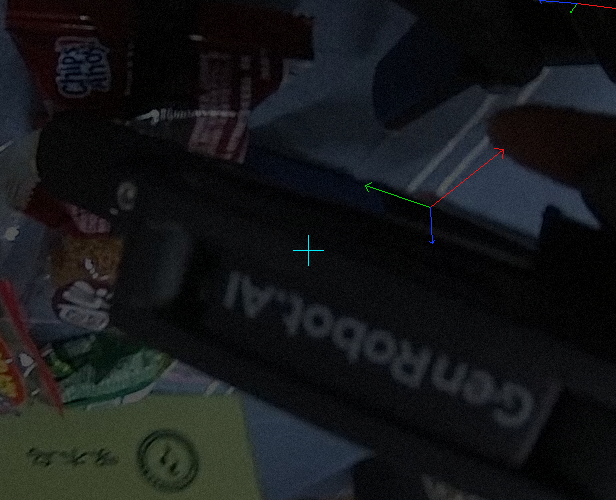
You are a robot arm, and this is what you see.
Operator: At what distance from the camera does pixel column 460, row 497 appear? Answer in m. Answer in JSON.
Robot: {"value_m": 0.579}
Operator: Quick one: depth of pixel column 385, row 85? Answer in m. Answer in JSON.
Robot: {"value_m": 0.123}
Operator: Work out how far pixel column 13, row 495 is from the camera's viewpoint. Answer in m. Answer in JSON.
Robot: {"value_m": 0.239}
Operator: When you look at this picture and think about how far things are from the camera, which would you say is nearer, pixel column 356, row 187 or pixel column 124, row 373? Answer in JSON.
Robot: {"value": "pixel column 356, row 187"}
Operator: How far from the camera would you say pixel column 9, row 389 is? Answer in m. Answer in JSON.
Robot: {"value_m": 0.209}
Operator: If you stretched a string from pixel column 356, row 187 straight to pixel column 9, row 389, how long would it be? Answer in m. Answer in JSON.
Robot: {"value_m": 0.153}
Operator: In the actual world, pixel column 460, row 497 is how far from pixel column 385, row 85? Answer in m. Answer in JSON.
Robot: {"value_m": 0.560}
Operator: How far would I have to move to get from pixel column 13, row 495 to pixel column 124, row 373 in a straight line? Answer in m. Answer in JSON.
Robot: {"value_m": 0.086}
